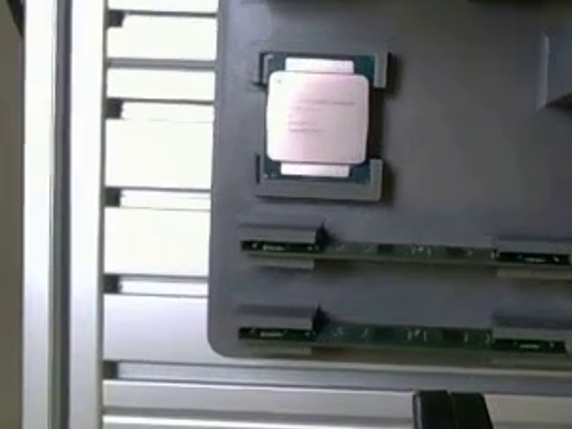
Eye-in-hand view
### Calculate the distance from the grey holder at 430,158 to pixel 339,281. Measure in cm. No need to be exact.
7 cm

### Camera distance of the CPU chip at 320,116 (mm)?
313 mm

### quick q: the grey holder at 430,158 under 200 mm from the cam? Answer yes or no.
No

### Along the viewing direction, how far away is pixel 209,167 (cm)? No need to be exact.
35 cm

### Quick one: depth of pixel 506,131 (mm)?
314 mm

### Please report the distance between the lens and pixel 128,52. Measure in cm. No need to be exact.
35 cm

